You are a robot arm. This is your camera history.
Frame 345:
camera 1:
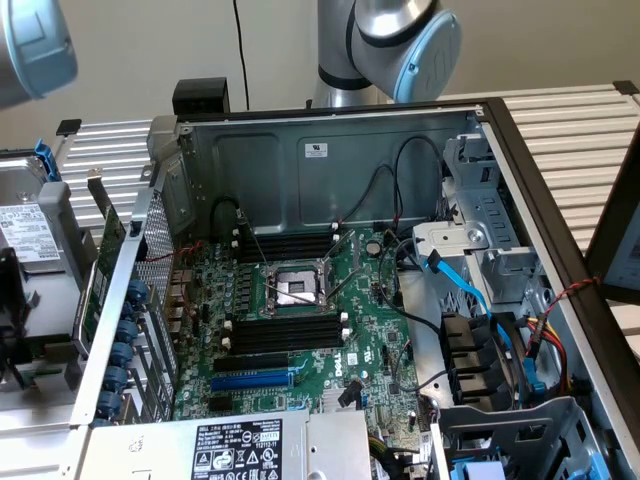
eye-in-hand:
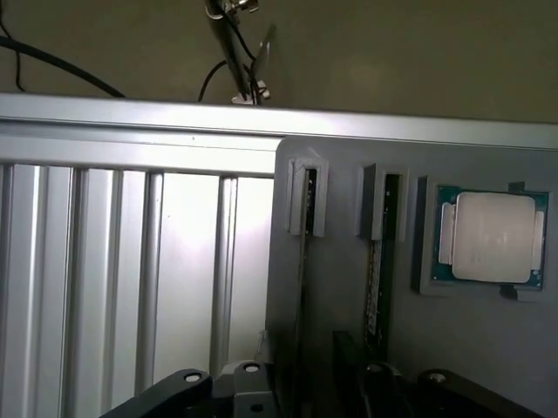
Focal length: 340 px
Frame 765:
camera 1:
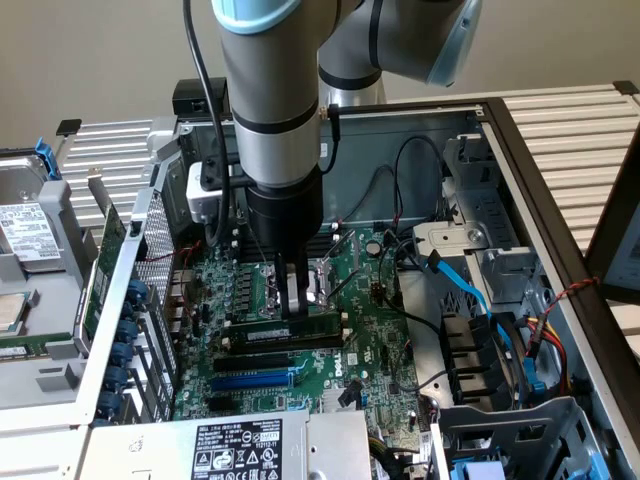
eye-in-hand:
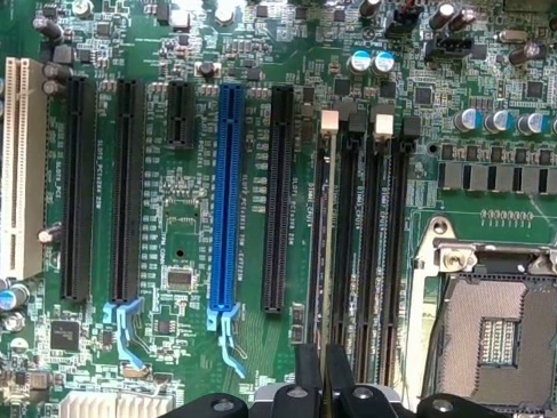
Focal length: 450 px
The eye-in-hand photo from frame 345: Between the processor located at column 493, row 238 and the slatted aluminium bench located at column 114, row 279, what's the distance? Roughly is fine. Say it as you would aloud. Nineteen centimetres
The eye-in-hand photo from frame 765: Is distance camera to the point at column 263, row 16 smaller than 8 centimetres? No
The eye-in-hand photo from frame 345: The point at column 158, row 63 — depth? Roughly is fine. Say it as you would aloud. One hundred four centimetres
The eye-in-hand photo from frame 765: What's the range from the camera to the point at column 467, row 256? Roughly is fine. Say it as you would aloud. Nineteen centimetres
